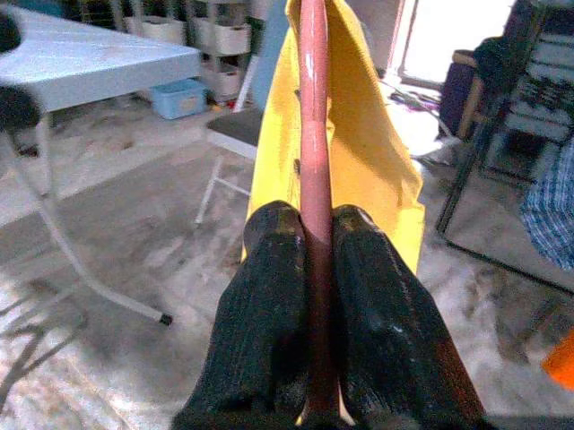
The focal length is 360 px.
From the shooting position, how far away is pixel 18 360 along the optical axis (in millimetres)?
872

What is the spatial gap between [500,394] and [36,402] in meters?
1.061

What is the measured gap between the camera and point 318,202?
0.087 m

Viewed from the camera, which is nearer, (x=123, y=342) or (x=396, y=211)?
(x=396, y=211)

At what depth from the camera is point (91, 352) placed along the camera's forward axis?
89.1 centimetres

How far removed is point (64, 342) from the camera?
0.910 meters

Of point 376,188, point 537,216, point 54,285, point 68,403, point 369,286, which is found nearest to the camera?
point 369,286

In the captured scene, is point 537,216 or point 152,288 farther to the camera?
point 152,288

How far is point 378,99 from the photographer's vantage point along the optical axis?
120mm

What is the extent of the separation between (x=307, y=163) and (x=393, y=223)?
77 mm

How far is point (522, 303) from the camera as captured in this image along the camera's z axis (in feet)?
3.530

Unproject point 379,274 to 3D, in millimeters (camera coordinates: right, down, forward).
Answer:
(17, 11, 64)

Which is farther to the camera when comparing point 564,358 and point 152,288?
point 152,288

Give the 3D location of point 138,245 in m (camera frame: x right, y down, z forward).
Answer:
(-0.489, 0.112, 1.193)

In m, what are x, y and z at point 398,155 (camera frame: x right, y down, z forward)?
(0.044, -0.022, 0.140)

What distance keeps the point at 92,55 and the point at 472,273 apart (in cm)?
118.2

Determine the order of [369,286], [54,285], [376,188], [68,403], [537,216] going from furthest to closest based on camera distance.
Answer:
[54,285] → [68,403] → [537,216] → [376,188] → [369,286]

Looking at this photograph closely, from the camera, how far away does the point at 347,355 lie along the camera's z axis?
0.063 meters

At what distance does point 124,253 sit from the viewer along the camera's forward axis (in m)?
1.157

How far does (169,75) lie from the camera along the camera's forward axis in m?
0.613

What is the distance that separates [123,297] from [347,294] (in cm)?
102.7

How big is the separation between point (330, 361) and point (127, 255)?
3.953ft

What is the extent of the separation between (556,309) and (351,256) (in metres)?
1.292
